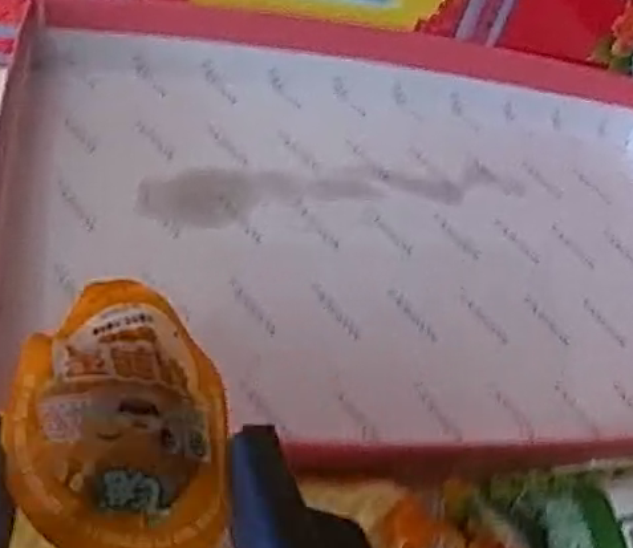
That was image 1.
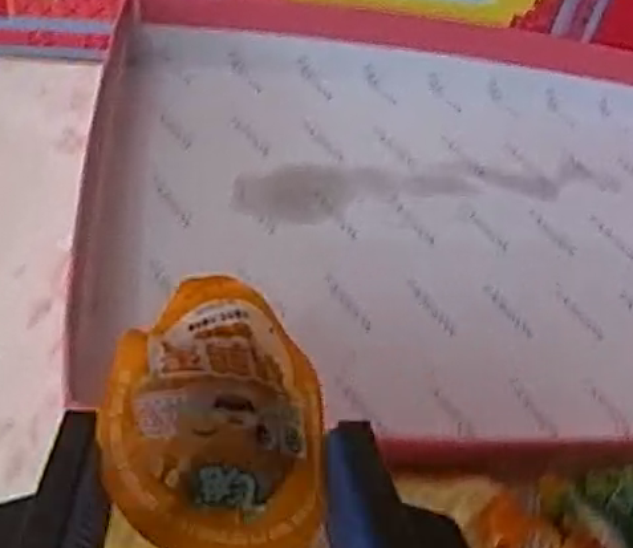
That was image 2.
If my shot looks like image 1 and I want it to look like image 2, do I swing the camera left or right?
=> left
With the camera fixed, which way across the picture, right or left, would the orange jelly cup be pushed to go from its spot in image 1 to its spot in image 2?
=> right
